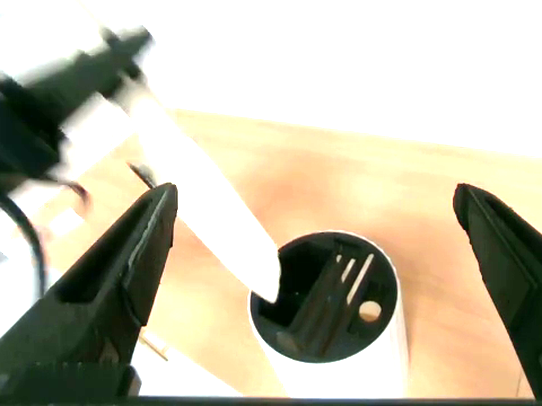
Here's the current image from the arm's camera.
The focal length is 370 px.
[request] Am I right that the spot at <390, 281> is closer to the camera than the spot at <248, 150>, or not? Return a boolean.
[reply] True
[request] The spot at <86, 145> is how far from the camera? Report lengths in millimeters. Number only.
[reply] 1046
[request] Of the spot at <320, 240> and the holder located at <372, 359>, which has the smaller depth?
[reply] holder located at <372, 359>
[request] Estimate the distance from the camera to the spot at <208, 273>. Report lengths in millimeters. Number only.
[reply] 696
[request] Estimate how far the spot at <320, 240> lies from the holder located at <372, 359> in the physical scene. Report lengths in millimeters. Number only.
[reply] 131
